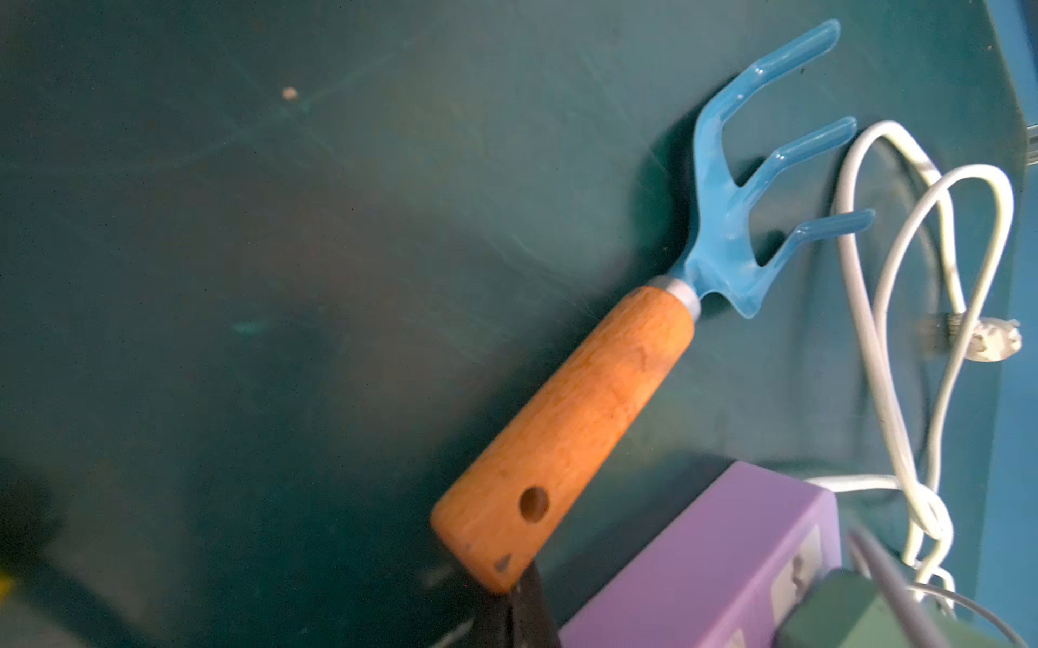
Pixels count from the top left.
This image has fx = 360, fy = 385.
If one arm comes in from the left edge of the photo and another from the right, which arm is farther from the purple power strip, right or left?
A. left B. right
A.
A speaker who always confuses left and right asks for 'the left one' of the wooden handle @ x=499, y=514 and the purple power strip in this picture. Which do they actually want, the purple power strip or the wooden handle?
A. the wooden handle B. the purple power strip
B.
